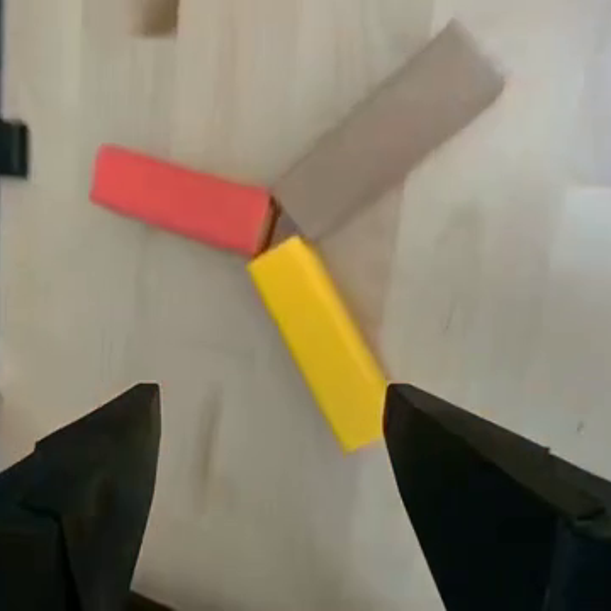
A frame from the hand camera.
[request] Robot: what's my move to the red block @ (182,199) in my own frame, on all axes?
[1] right: 2.7cm, then up: 2.2cm, then forward: 10.9cm
[2] left: 2.7cm, then down: 2.2cm, then forward: 10.9cm
[3] right: 2.7cm, then down: 2.2cm, then forward: 10.9cm
[4] left: 2.7cm, then up: 2.2cm, then forward: 10.9cm
[reply] [4] left: 2.7cm, then up: 2.2cm, then forward: 10.9cm
[request] gripper pushed 17cm where it points... still short of the tan block @ (386,128)?
[1] No
[2] Yes
[reply] [1] No
[request] How far does the hand have to reach forward to get level with the yellow block @ (318,365)?
[1] 25.7cm
[2] 13.7cm
[3] 3.9cm
[4] 7.3cm
[reply] [4] 7.3cm
[request] Is the tool tip left of the yellow block @ (318,365)?
[1] Yes
[2] No
[reply] [1] Yes
[request] Quick one: lateral offset from the jaws to the tan block @ (386,128)?
[1] right: 4.0cm
[2] left: 4.0cm
[reply] [1] right: 4.0cm
